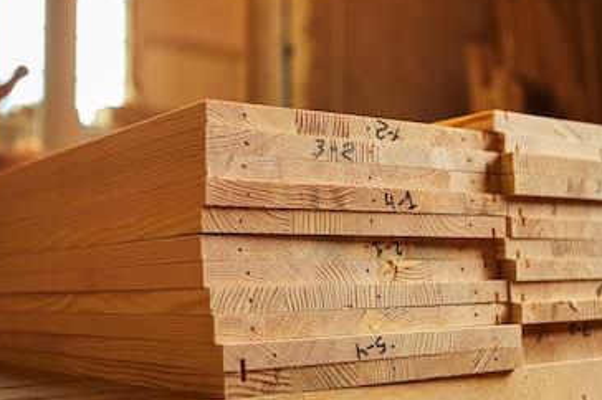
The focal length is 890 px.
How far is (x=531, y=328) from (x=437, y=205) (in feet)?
1.15

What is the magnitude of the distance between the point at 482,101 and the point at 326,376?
4.93m

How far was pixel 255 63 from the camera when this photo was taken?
6.37 m

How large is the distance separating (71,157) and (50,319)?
33cm

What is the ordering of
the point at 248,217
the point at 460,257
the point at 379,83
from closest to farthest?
1. the point at 248,217
2. the point at 460,257
3. the point at 379,83

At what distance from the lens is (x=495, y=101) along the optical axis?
19.6 feet

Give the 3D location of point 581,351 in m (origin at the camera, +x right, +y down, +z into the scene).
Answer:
(0.56, 0.30, 1.75)

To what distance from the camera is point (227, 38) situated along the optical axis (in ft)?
20.8

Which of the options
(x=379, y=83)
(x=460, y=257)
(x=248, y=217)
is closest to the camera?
(x=248, y=217)

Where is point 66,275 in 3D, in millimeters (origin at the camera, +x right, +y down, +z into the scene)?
(-438, 142, 1689)

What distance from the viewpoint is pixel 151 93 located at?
19.5ft

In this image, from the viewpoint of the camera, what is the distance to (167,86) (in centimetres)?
601

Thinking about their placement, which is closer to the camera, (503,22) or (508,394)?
(508,394)

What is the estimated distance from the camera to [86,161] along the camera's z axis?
5.33ft

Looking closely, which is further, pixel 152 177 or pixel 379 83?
pixel 379 83

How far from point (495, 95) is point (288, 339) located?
193 inches

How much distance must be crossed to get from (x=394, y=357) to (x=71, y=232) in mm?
661

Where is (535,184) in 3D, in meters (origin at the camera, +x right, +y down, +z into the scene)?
(0.43, -0.03, 1.62)

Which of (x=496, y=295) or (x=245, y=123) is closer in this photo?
(x=245, y=123)

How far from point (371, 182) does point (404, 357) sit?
11.5 inches

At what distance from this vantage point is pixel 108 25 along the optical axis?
19.0 ft

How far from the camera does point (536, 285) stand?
5.40 feet

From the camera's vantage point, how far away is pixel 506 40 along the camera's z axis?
6.33m
